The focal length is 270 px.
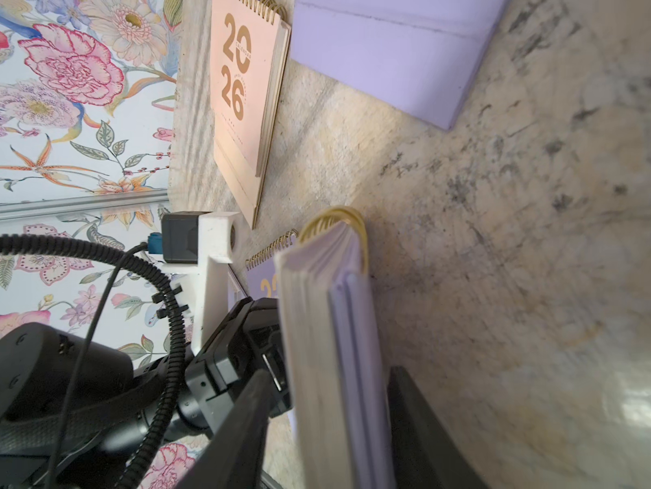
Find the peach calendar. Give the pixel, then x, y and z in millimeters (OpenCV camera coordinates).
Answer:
[245, 93], at (-80, -141, 267)

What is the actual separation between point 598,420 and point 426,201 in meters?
0.11

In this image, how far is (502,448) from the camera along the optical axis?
0.14 m

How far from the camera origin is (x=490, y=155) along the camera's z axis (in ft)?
0.39

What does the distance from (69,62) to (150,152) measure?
276 mm

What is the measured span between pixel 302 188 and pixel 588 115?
0.19 meters

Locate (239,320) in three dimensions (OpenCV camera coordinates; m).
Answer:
(-0.061, 0.049, 0.191)

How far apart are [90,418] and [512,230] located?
0.23 meters

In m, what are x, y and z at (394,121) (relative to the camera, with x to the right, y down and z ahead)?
(0.039, -0.066, 0.154)

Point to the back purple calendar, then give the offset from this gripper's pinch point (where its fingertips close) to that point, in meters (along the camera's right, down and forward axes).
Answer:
[397,55], offset (0.039, -0.141, 0.046)

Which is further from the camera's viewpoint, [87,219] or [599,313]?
[87,219]

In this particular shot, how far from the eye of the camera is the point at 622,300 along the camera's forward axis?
0.317 feet

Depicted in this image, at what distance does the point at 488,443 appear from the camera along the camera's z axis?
0.15m

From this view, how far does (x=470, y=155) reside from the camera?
125mm

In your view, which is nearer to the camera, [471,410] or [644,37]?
[644,37]

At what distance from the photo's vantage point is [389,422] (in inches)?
3.70

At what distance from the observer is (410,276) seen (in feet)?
0.54

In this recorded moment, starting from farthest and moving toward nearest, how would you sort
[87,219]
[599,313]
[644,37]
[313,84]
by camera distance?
1. [87,219]
2. [313,84]
3. [599,313]
4. [644,37]

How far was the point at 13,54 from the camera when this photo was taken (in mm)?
411
